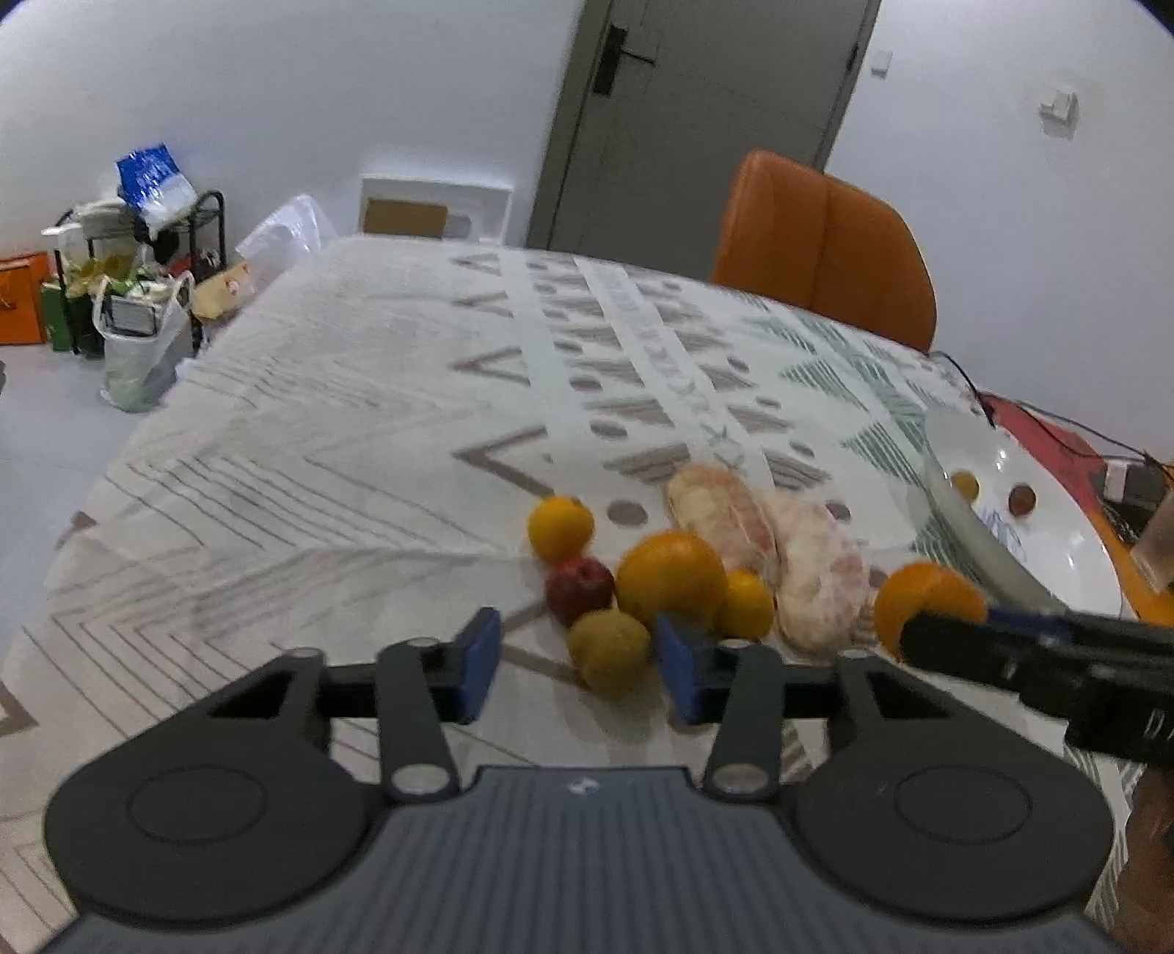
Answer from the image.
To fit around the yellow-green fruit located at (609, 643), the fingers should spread 2.7 cm.
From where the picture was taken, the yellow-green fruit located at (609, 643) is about 15.9 cm away.
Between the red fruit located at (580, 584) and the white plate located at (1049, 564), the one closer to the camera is the red fruit.
